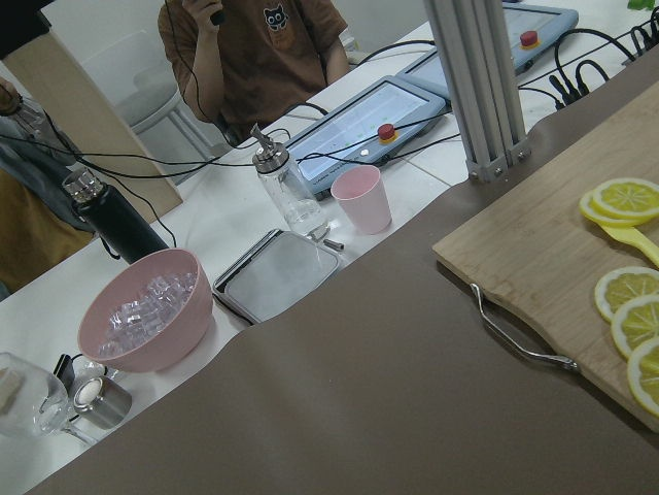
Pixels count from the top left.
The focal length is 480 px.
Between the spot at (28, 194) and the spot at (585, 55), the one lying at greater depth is the spot at (28, 194).
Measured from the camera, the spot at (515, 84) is forty-eight centimetres away.
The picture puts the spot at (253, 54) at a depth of one hundred thirty-one centimetres.
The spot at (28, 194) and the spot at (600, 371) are one hundred forty-seven centimetres apart.
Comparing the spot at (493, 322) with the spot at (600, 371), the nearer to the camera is the spot at (600, 371).
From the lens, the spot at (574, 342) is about thirty-five centimetres away.
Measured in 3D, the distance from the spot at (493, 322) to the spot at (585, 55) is sixty-two centimetres.
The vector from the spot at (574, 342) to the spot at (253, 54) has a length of one hundred twenty centimetres.
